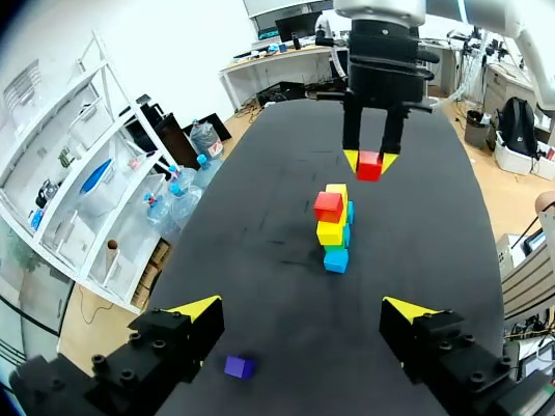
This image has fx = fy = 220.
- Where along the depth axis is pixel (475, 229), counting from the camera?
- 27.5 centimeters
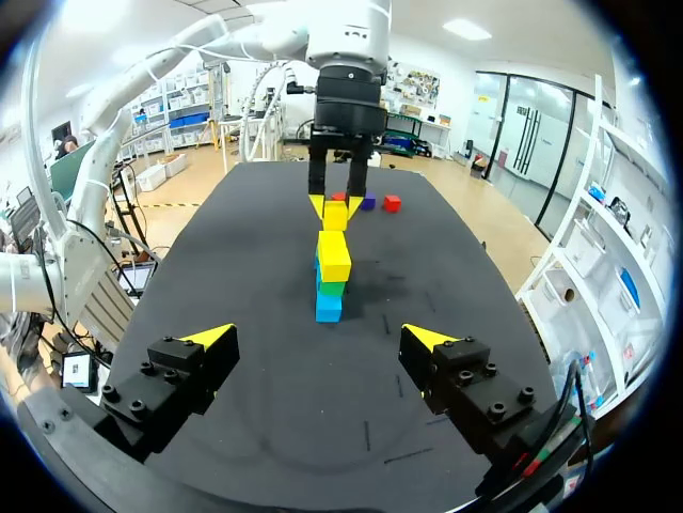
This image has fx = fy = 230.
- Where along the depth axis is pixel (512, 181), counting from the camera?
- 292.5 centimeters
